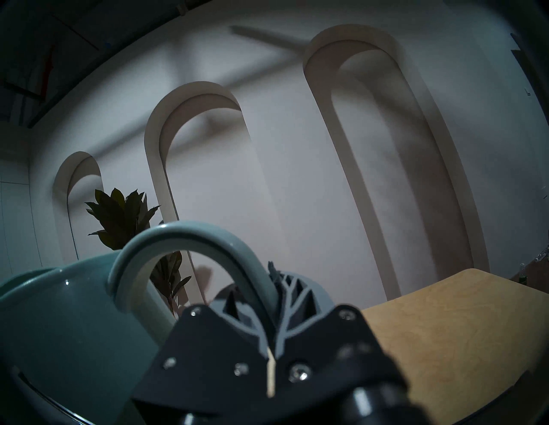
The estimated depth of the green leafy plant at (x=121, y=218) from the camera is 125.3 cm.
